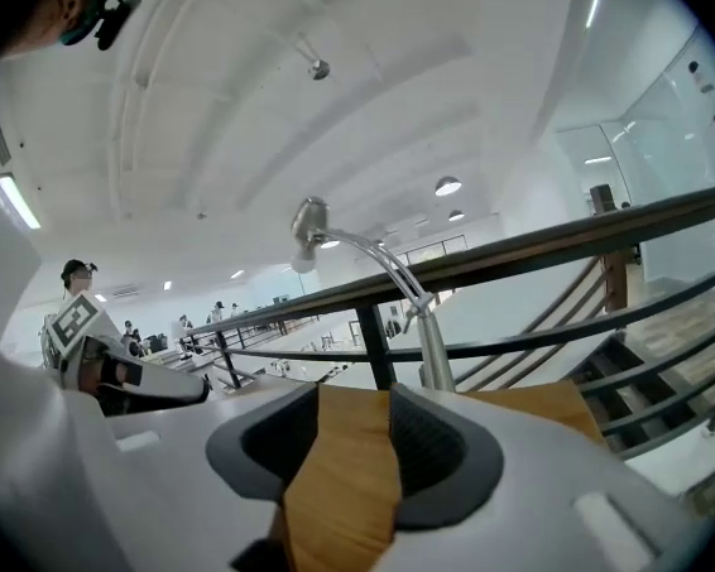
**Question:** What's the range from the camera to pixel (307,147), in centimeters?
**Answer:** 293.8cm from the camera.

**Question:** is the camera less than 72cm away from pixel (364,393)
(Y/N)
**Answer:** Y

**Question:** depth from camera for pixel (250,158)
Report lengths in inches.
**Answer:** The depth is 106.8in.

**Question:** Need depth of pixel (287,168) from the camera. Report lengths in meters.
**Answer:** Approximately 3.302m.

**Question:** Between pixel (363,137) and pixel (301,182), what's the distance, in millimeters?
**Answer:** Just about 1634mm.

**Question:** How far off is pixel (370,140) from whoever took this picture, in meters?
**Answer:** Close to 3.117m.

